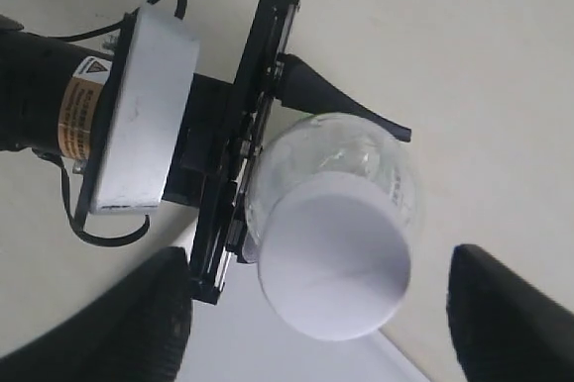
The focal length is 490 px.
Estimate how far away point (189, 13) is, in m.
0.377
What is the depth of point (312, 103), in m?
0.210
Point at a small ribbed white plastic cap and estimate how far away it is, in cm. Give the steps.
Pixel: (333, 259)
Opposite edges: (261, 243), (409, 270)
Size in pixels = √((409 − 261)² + (270 − 243)²) = 150 px
Actual size ≈ 3.6 cm
Distance = focal length × actual size ÷ size in pixels = 490 × 3.6 ÷ 150 = 11.8 cm
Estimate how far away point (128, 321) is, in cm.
8.5
